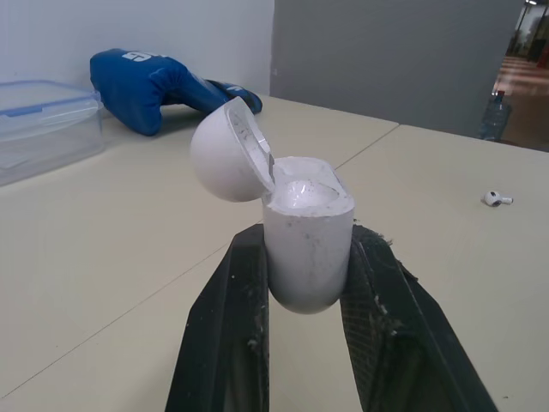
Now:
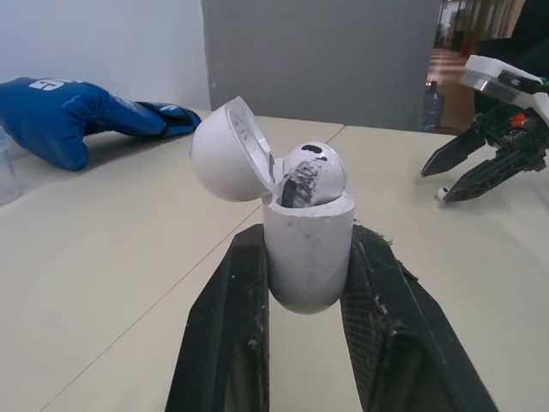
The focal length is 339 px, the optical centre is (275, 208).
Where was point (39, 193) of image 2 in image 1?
[120, 151]
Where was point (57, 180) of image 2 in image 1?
[134, 142]
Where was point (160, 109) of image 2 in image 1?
[227, 89]
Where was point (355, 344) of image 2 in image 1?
on the gripper
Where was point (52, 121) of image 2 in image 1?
[137, 89]
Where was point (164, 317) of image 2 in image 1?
hidden
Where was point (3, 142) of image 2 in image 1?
[98, 103]
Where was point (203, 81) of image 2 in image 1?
[267, 67]
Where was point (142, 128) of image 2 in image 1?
[211, 104]
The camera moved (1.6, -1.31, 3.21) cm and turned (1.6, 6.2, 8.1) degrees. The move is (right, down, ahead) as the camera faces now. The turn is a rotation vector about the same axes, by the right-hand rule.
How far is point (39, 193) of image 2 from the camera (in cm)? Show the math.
In image 1: (120, 151)
Lens distortion: small
Corrected for the turn = (120, 151) rotated by (-1.6, -6.2, -8.1) degrees = (68, 184)
Disparity in x = 68 - 39 = 29 px
Pixels from centre = 68 - 275 = -207 px
Depth = (focal length × move right - pixels from centre × move ahead) / disparity = (339 × 1.6 - (-207) × 3.21) / 29 = (542.4 - (-664.47)) / 29 = 1206.87 / 29 = 41.6 cm
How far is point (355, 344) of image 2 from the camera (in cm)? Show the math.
In image 1: it moves with the camera, so can't triangulate
Estimated depth ≈ 7.2 cm
